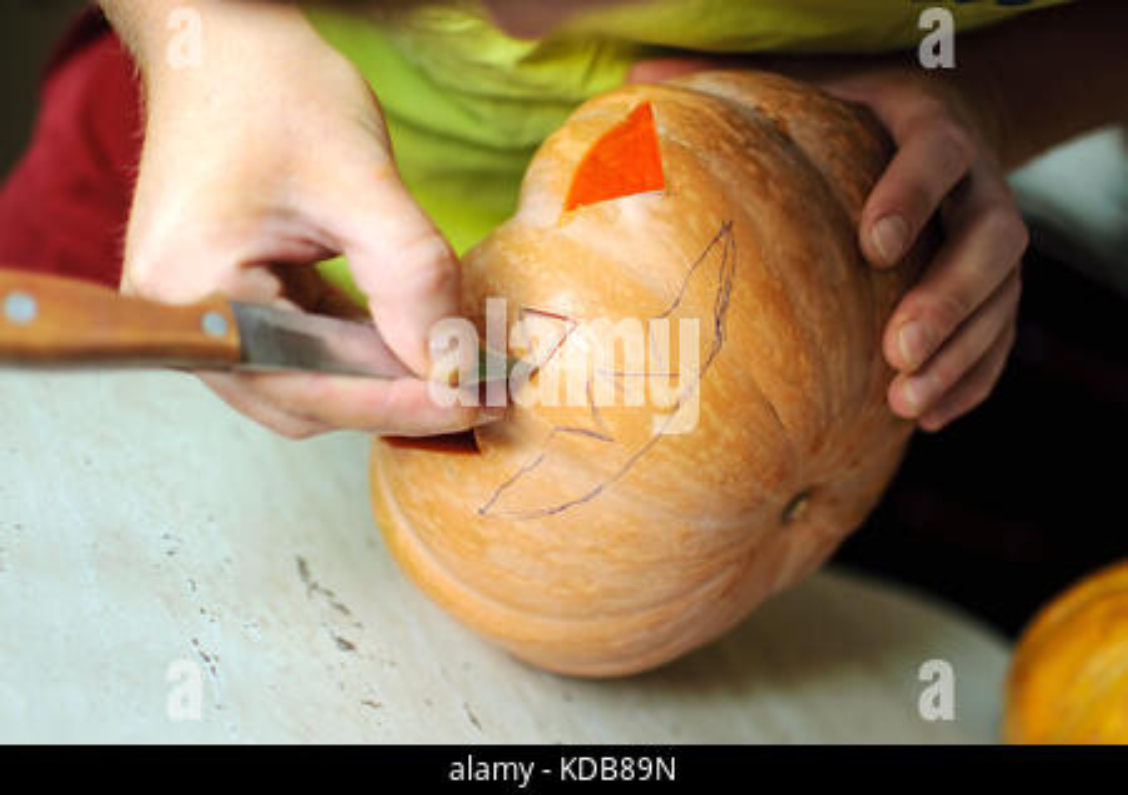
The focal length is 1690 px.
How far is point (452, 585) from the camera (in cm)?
50.2
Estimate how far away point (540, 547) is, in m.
0.48
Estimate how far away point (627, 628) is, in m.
0.50
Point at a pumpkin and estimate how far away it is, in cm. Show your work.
Position in the image: (733, 420)
Edges: (532, 660), (803, 84)
Span in the image = sqrt((803 - 532)**2 + (660 - 84)**2) = 637 px
Actual span ~ 18.0 cm
Distance from the camera = focal length * actual span / span in the image = 1690 * 18.0 / 637 = 47.8 cm
